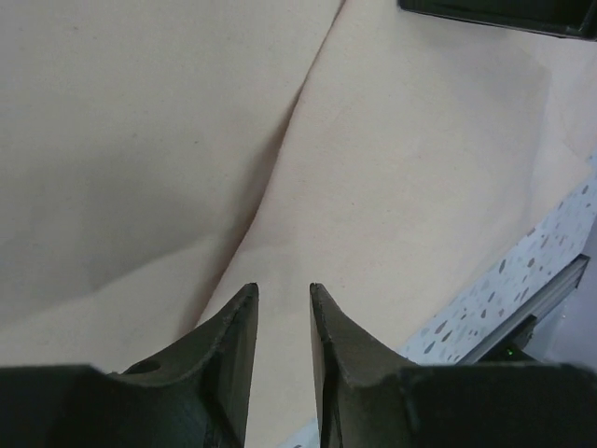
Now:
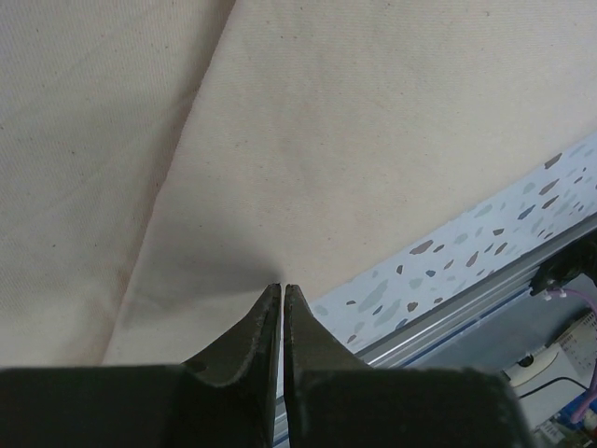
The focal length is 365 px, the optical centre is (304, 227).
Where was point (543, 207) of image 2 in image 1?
[442, 341]
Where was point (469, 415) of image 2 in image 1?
on the gripper
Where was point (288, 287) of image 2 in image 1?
on the gripper
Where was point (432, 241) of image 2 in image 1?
hidden
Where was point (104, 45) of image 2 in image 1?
[133, 334]
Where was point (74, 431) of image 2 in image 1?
on the gripper
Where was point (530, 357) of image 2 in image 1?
out of view
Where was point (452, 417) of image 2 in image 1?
on the gripper
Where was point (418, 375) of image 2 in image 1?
on the gripper
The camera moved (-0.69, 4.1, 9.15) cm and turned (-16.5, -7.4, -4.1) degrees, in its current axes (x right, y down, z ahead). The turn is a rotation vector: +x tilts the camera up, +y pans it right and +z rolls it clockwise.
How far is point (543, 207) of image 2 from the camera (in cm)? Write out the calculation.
In image 1: (442, 341)
Lens distortion: small
Corrected for the turn = (442, 341) rotated by (16.5, 7.4, 4.1) degrees = (485, 247)
Disparity in x = 485 - 543 = -58 px
Pixels from centre = 485 - 304 = 181 px
Depth = (focal length * move right - pixels from centre * move ahead) / disparity = (365 * (-0.69) - 181 * 9.15) / (-58) = (-251.85 - 1656.15) / (-58) = -1908 / (-58) = 32.9 cm
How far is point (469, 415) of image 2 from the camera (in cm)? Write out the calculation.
In image 1: it moves with the camera, so can't triangulate
Estimated depth ~ 3.1 cm
